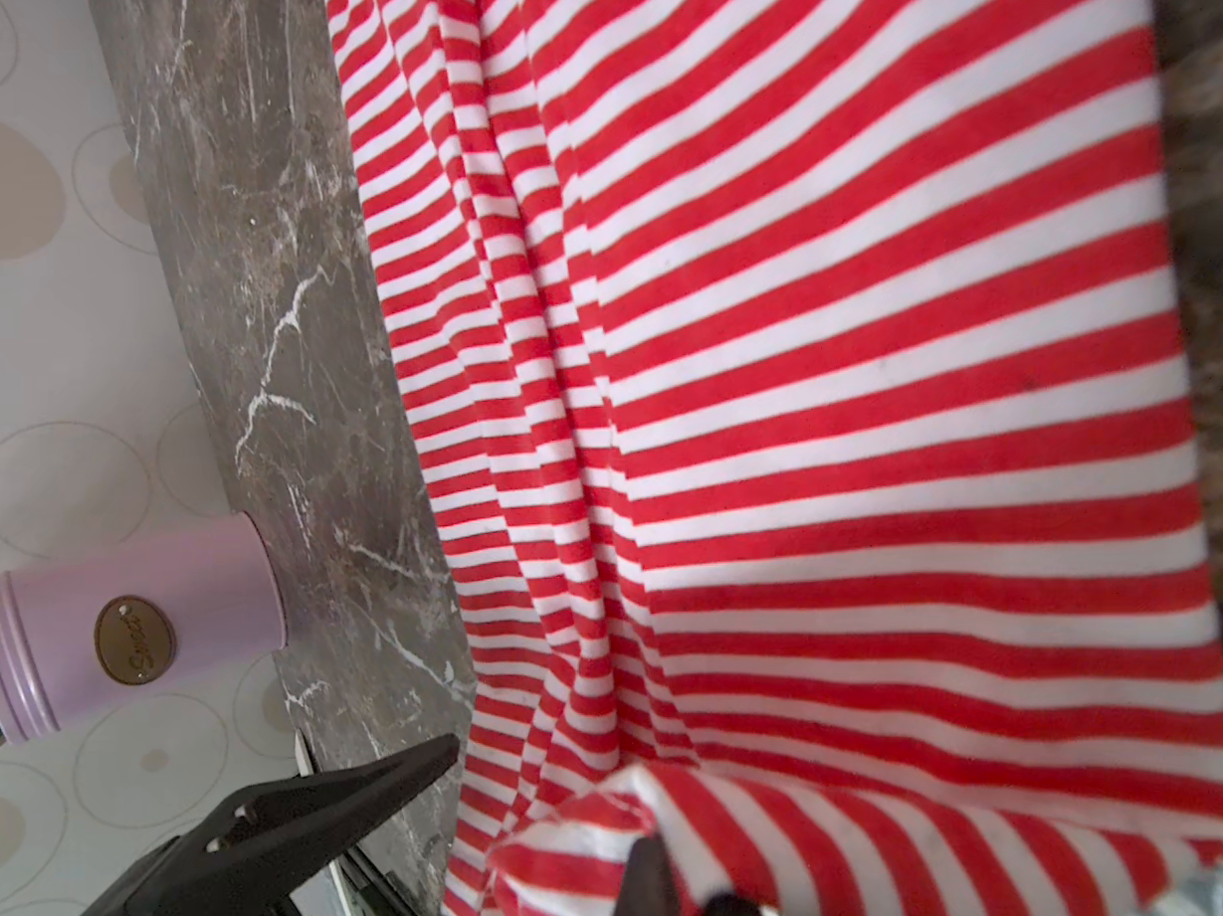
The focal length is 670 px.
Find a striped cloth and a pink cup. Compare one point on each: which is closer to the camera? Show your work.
Striped cloth: pixel (759, 151), depth ≈ 10.4 cm
Pink cup: pixel (96, 632), depth ≈ 42.2 cm
Compare the depths: 10.4 < 42.2
Closer: striped cloth
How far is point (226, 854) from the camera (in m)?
0.176
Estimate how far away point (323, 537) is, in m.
0.368
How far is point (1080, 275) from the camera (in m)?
0.078
